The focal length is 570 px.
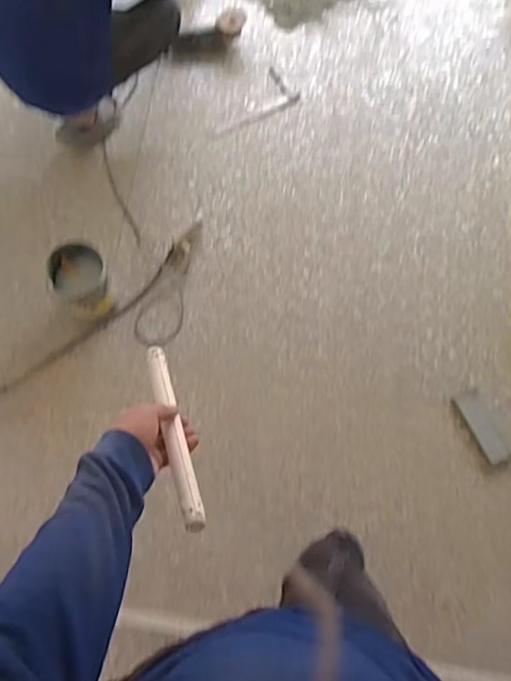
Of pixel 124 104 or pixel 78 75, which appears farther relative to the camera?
pixel 124 104

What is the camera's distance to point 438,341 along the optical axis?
1695 mm

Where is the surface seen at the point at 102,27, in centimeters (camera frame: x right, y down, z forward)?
(-44.5, -90.6, 164.7)

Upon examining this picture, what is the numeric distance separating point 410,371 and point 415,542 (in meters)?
0.475

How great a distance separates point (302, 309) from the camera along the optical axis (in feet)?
5.699

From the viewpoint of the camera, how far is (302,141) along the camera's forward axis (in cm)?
192.2

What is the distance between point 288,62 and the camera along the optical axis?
6.653ft

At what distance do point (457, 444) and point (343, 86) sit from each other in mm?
1257

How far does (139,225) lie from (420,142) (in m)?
0.969

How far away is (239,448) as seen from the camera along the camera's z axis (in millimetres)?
1608

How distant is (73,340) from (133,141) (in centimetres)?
71.7

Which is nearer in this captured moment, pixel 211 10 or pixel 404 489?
pixel 404 489

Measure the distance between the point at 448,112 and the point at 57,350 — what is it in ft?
4.898

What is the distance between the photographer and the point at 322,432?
5.334 ft

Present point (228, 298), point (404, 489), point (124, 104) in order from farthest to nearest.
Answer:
point (124, 104) → point (228, 298) → point (404, 489)

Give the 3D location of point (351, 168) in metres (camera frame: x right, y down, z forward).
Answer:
(0.311, -0.561, 1.883)

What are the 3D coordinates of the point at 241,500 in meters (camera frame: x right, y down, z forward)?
(-0.039, 0.447, 1.571)

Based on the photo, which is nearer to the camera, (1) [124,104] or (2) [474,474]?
(2) [474,474]

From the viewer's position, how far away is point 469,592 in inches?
59.20

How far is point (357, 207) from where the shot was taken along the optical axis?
6.046ft

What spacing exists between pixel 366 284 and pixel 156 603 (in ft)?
3.601

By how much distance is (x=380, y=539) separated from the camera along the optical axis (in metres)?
1.528

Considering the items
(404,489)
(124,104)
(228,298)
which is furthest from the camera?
(124,104)
